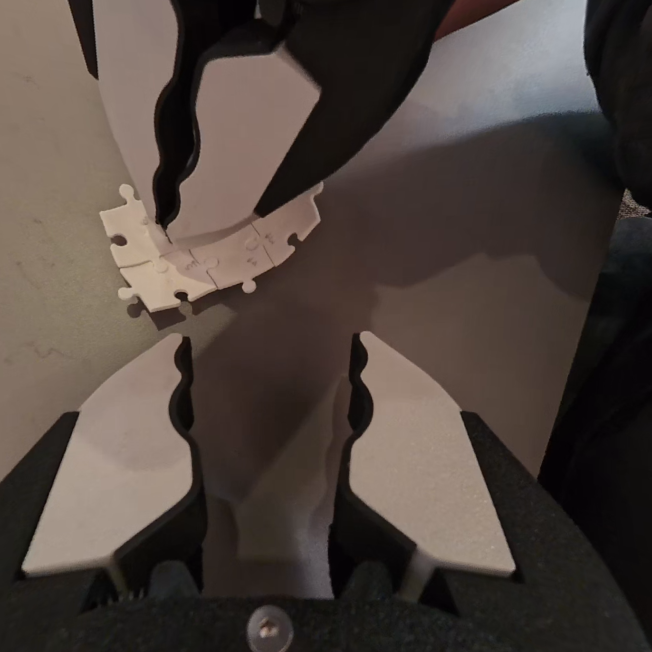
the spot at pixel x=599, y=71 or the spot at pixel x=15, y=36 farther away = the spot at pixel x=599, y=71
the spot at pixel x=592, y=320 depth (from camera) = 0.254m
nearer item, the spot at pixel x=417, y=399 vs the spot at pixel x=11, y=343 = the spot at pixel x=417, y=399
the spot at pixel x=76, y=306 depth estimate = 0.141m
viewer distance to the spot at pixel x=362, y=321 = 0.183m
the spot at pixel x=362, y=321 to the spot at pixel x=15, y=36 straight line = 0.191m
